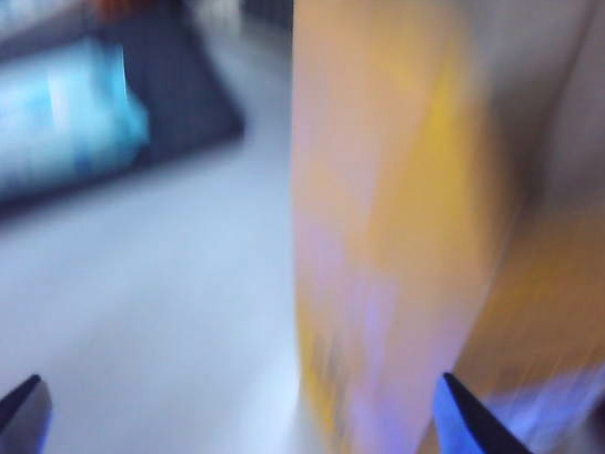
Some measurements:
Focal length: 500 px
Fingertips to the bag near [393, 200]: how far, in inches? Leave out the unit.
2
